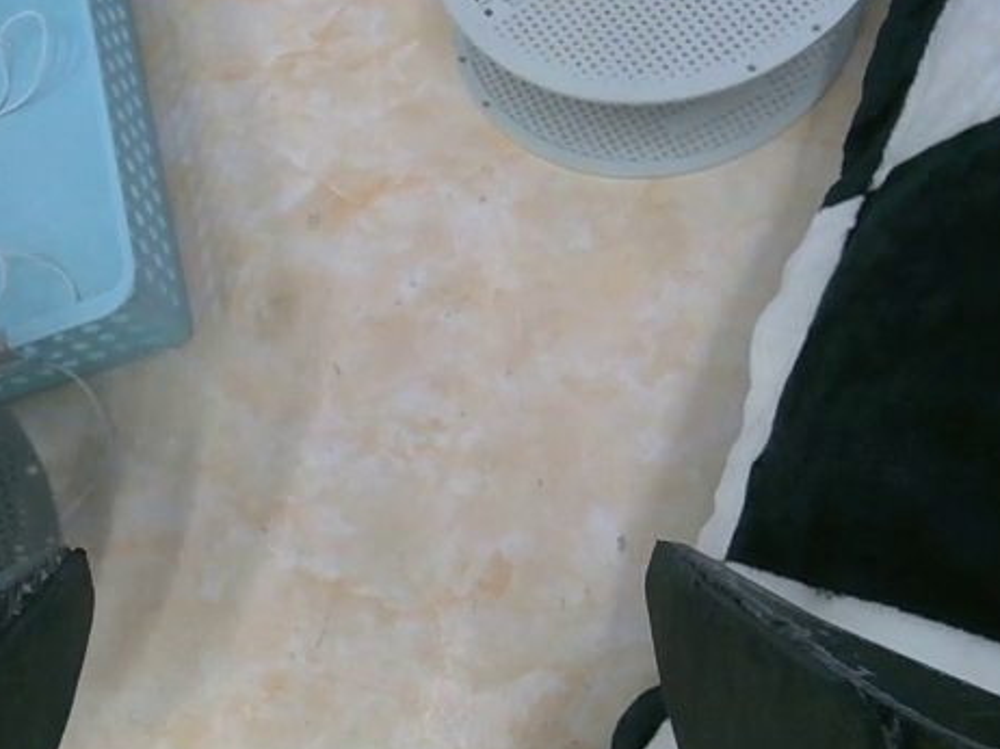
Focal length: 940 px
- What's the fingertip-to-target distance if the target is the spool at (656, 20)?
A) 333 mm
B) 170 mm
- A) 333 mm
